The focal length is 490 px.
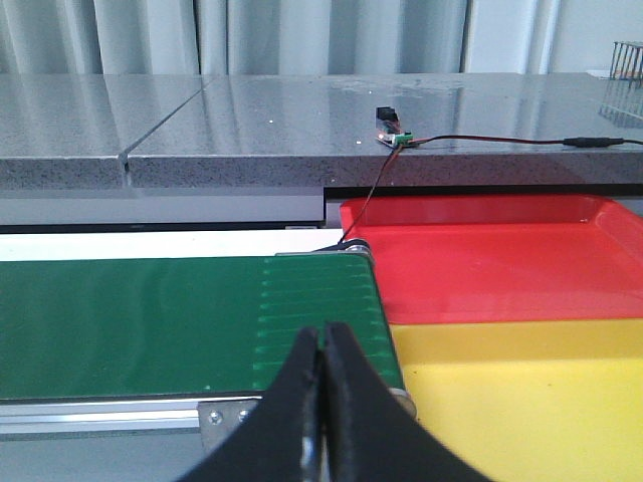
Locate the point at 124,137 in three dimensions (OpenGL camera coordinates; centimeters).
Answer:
(-25.0, 11.6, -61.8)

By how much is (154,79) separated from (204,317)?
2.723 feet

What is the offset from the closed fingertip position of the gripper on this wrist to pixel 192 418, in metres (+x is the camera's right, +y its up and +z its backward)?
(-0.069, -0.066, -0.139)

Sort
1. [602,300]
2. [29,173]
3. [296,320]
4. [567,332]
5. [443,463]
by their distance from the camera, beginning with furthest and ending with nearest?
1. [29,173]
2. [602,300]
3. [567,332]
4. [296,320]
5. [443,463]

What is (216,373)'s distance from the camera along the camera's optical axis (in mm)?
271

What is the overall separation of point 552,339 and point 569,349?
15 millimetres

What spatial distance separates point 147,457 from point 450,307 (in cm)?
27.1

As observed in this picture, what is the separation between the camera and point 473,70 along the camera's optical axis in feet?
3.609

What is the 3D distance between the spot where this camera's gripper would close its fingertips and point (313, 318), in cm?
19.8

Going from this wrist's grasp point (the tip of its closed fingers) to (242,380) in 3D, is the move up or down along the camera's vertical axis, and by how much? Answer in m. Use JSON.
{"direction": "down", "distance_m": 0.049}

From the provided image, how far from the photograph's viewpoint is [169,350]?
0.288 meters

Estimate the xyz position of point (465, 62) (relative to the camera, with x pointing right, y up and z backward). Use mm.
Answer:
(315, 374, -1106)

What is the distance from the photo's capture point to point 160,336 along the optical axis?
0.982 ft

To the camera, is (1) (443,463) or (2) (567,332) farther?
(2) (567,332)

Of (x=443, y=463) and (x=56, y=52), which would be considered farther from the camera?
(x=56, y=52)

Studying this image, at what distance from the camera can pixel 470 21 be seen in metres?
1.069

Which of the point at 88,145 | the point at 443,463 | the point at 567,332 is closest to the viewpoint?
the point at 443,463

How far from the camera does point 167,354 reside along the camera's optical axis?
28.4 cm

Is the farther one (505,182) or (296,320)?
(505,182)

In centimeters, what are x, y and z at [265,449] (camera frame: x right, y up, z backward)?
(-0.8, -3.0, -6.9)

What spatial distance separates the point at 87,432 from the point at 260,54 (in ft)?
3.262

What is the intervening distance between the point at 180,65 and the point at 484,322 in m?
0.950

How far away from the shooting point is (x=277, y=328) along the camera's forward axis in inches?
12.03

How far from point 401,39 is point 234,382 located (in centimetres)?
98.8

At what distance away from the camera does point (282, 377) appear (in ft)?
0.297

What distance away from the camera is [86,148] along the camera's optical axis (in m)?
0.573

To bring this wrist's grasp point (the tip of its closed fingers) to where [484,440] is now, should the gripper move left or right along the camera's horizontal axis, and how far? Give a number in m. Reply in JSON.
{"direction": "right", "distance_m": 0.098}
